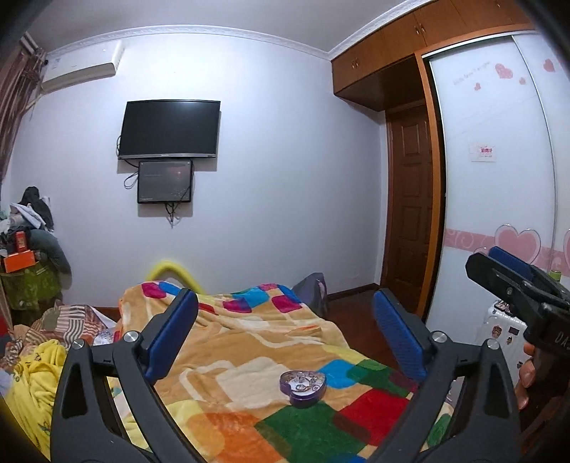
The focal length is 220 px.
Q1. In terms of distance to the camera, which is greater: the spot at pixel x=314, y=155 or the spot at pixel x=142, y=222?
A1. The spot at pixel x=314, y=155

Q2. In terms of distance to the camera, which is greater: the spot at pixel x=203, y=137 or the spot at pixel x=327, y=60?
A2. The spot at pixel x=327, y=60

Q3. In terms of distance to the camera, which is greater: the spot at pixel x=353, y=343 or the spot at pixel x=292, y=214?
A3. The spot at pixel x=292, y=214

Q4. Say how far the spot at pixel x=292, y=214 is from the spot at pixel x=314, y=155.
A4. 0.5 m

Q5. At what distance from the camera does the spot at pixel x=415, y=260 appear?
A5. 1.8 m

